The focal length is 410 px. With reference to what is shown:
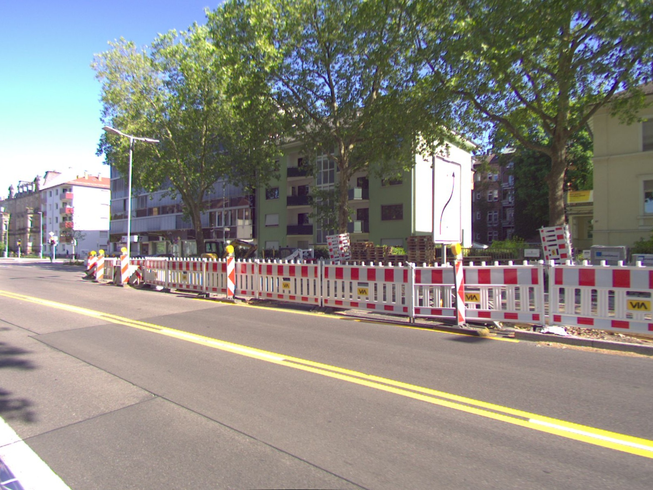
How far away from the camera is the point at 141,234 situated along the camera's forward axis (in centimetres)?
5776

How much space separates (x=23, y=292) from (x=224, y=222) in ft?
117

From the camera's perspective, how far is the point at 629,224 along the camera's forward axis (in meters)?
24.7

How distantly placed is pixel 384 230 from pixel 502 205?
52108 millimetres

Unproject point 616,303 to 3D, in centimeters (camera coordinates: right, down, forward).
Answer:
(1061, 209, 1574)

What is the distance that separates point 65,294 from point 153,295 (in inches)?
134

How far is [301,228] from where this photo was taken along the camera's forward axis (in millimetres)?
39094

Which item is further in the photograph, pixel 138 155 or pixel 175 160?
pixel 175 160

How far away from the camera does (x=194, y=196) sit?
1554 inches

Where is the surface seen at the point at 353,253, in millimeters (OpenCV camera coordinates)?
(1634, 483, 24971)

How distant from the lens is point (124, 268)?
15.3 metres

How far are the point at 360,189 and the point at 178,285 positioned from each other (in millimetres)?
26188

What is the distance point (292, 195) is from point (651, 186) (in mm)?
27558

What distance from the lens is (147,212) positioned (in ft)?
184

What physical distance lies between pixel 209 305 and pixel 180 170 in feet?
91.1

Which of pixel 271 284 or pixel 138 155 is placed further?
pixel 138 155

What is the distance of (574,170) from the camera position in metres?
57.2

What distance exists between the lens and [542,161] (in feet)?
195

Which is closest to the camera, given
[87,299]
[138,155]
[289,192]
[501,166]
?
[87,299]

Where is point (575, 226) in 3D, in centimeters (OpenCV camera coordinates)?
(3723, -267, 6387)

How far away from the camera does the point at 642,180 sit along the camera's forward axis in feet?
79.9

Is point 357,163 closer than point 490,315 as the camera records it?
No

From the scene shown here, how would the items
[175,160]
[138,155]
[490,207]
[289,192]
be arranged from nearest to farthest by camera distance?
[138,155] < [175,160] < [289,192] < [490,207]
